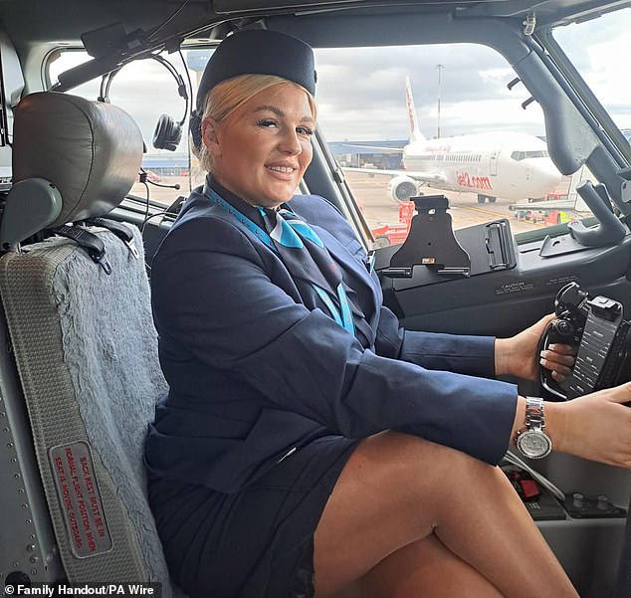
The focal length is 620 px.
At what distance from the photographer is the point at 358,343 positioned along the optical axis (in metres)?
1.06

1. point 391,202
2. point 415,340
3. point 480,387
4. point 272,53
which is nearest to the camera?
point 480,387

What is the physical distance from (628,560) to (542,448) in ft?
0.82

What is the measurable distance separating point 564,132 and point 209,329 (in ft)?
4.40

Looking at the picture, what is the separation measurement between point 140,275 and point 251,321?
527mm

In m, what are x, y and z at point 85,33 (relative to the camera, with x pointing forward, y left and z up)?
(1.78, 0.66, 0.76)

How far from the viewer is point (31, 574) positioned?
104 centimetres

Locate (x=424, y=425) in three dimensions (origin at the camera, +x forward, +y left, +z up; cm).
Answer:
(98, -17, -20)

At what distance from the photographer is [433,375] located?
1003 mm

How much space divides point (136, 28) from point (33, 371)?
1.08 m

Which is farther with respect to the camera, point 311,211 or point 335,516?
point 311,211

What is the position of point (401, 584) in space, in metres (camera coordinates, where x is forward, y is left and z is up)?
(1.07, -0.15, -0.49)

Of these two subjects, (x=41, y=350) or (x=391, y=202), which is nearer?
(x=41, y=350)

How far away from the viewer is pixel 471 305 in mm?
1930

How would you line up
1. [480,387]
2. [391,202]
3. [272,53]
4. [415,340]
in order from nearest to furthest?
[480,387] < [272,53] < [415,340] < [391,202]

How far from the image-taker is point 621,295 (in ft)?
5.77

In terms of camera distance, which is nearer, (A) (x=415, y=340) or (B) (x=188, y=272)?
(B) (x=188, y=272)

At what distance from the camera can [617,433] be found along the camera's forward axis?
38.0 inches

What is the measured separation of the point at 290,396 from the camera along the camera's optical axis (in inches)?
39.9

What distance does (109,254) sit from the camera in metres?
1.25

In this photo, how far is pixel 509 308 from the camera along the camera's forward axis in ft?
6.18

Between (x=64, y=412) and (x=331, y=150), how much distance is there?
5.48ft

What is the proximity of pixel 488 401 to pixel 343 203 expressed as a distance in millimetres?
1584
